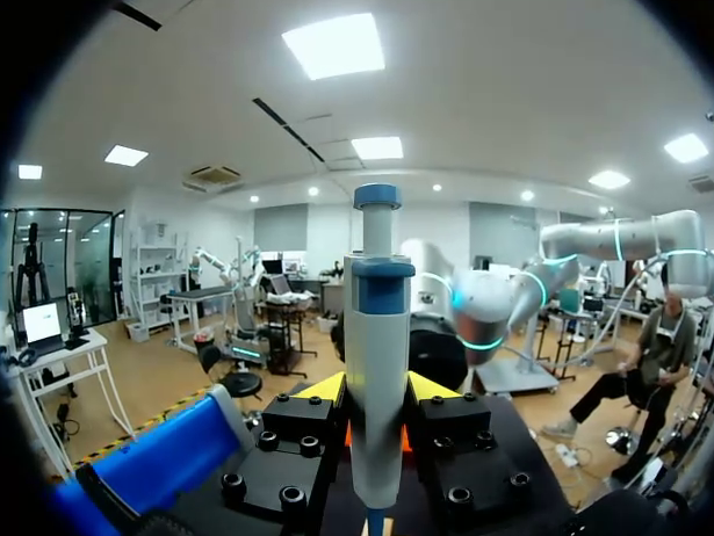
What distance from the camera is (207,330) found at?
2524mm

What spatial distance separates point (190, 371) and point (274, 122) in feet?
9.22

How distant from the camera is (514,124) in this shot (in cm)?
184.6

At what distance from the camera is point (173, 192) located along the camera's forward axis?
367.3cm

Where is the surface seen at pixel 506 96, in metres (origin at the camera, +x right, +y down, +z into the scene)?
(1.242, -1.516, 1.446)

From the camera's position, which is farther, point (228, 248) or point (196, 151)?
point (228, 248)

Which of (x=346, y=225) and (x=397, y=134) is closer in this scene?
(x=397, y=134)

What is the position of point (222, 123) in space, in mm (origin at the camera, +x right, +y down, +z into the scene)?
(-1440, -1537, 1989)

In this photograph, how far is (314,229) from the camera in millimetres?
5761

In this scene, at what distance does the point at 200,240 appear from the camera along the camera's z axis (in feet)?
14.72

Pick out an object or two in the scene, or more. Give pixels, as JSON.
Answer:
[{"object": "pipette", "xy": [376, 341]}]

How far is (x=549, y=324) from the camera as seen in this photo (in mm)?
3629

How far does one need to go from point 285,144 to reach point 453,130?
2013 mm

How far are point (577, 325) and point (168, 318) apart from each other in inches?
281.19

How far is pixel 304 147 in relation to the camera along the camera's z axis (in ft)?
9.57

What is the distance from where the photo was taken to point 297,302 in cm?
230.6

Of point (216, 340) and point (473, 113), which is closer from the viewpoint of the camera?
point (473, 113)

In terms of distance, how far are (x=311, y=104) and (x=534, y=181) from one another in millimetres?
3511
